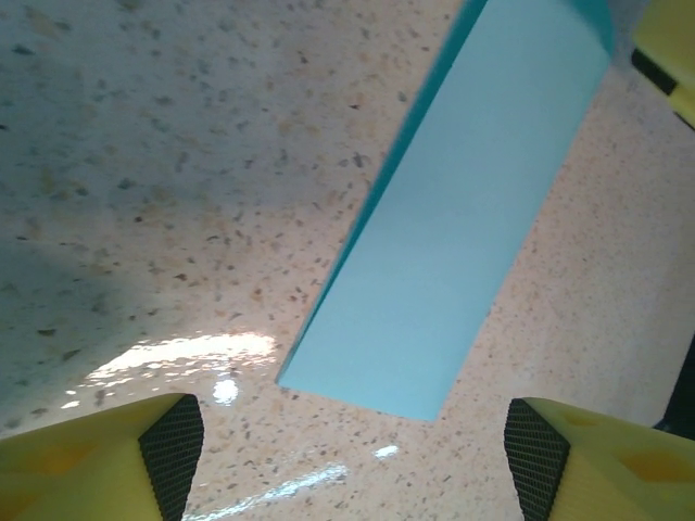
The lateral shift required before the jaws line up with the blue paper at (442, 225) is 35mm to the right.
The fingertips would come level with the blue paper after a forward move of 89mm.
